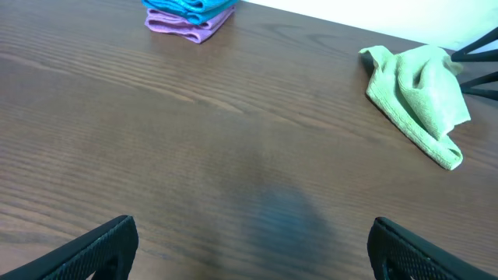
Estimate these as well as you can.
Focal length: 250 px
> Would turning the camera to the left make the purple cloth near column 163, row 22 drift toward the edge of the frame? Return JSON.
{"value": "no"}
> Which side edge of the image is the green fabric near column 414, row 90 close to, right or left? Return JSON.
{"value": "right"}
